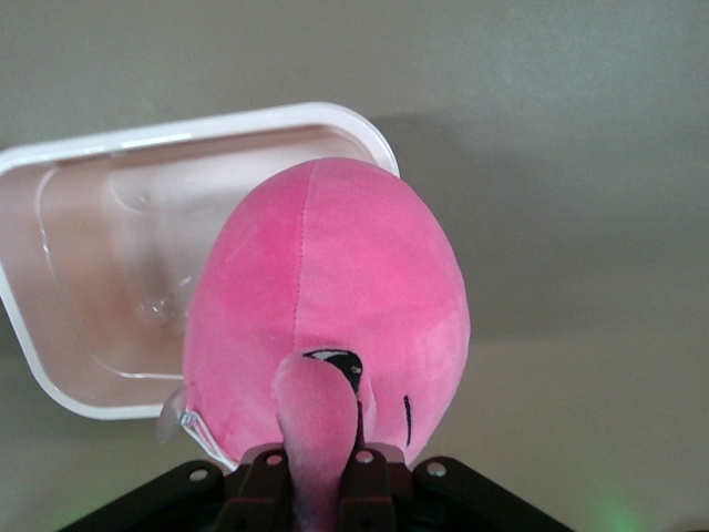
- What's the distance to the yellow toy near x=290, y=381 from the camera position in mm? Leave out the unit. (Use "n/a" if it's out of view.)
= n/a
